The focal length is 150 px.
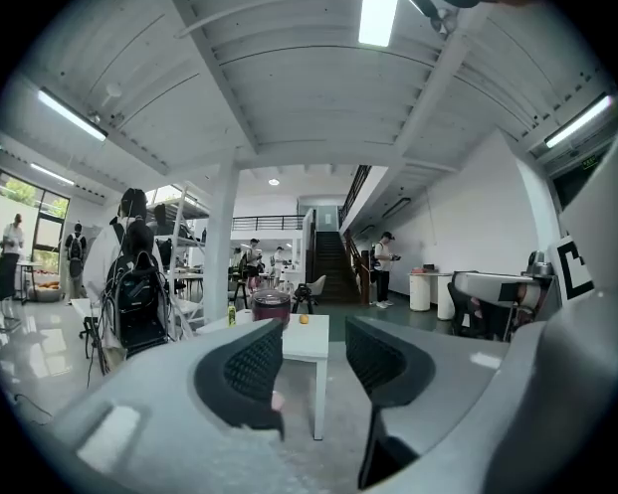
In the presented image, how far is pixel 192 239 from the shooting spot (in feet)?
5.193

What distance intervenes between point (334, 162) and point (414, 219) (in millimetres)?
2524

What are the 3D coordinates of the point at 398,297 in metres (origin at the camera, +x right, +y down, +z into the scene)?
(2.390, 1.368, 3.551)

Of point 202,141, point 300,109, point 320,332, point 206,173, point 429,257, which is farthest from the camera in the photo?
point 429,257

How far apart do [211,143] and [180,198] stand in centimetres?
107.0

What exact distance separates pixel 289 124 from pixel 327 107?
521mm

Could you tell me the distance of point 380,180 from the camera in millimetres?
2300

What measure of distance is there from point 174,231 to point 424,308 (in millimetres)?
4014

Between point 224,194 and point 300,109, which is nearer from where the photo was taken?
point 300,109

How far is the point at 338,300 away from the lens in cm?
369.4

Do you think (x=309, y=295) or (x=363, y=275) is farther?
(x=363, y=275)

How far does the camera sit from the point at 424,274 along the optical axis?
234.9 cm

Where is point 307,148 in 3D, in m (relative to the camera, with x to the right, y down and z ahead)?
(-0.029, -1.321, 1.792)

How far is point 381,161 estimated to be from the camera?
1805 mm

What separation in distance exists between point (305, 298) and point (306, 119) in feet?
7.343

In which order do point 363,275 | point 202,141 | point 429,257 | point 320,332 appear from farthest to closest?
point 363,275 → point 429,257 → point 202,141 → point 320,332

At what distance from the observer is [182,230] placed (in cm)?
152.1

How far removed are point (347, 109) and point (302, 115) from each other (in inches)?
20.82

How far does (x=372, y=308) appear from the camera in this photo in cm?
295.4

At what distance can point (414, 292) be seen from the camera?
2.515m

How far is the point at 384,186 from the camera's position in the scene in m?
2.479

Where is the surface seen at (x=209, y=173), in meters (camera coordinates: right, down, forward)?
(-1.617, -1.191, 2.030)

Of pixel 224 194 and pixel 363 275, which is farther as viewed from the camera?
pixel 363 275
